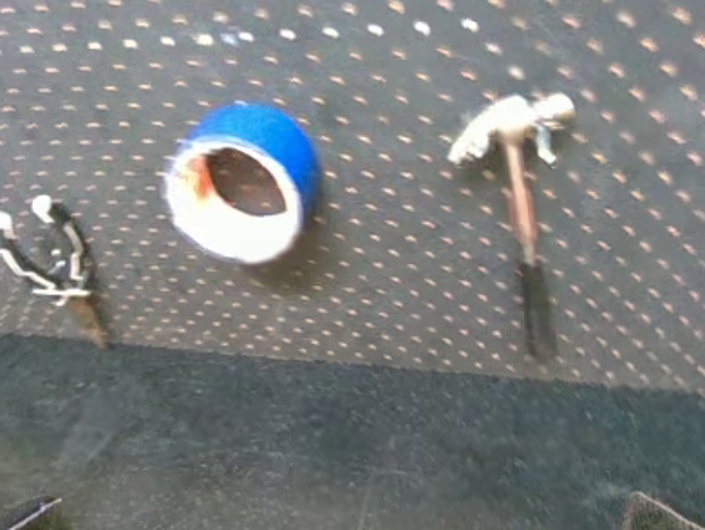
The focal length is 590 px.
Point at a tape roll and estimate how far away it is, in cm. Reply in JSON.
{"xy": [248, 129], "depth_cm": 34.6}
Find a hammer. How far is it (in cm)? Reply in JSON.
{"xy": [514, 120], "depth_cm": 33.8}
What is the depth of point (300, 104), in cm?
36.5
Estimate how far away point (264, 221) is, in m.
0.425
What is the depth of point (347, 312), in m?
0.487
